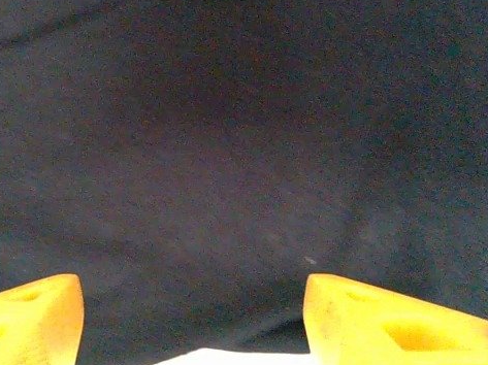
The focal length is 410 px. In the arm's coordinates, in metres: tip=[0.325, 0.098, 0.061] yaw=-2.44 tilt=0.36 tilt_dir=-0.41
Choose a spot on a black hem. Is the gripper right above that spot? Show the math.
Black hem: at (191, 200)
Where the gripper would land: (215, 223)
Offset right in the picture ≈ -0.009 m
Offset up in the picture ≈ 0.009 m
Picture right, in the arm's axes = (cos(yaw), sin(yaw)) = (cos(-2.44), sin(-2.44)) = (-0.764, -0.645)
Picture up, in the arm's axes = (-sin(yaw), cos(yaw)) = (0.645, -0.764)
Move = offset right × picture right + offset up × picture up = -0.009 × (-0.764, -0.645) + 0.009 × (0.645, -0.764) = (0.013, -0.001) m
New position = tip + move = (0.325, 0.098) + (0.013, -0.001) = (0.338, 0.097) m
Distance to move = √(0.013² + (-0.001)²) = 0.013 m
Lined up (within 0.02 m)? 0.013 < 0.02, so yes
